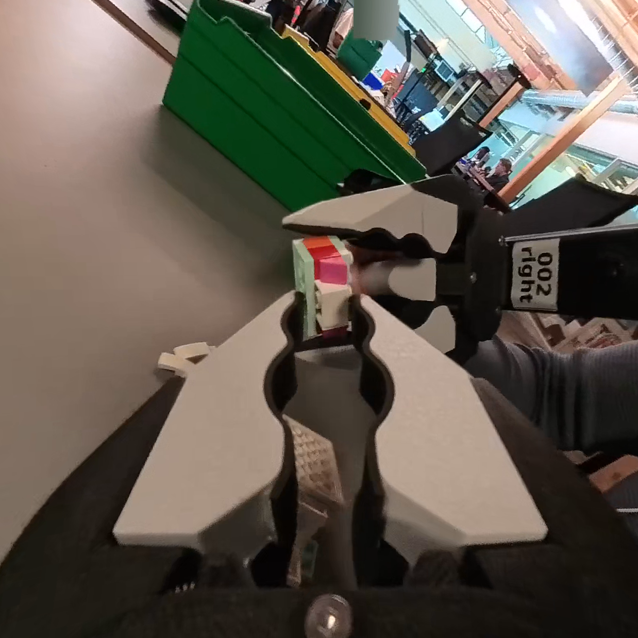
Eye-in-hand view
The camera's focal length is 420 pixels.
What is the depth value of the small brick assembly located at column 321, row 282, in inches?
5.5
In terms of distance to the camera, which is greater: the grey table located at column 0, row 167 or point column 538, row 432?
grey table located at column 0, row 167
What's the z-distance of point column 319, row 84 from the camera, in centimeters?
56.2
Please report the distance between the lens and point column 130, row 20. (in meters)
0.518
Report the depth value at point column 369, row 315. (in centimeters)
11.9
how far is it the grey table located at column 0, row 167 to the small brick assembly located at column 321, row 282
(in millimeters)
196
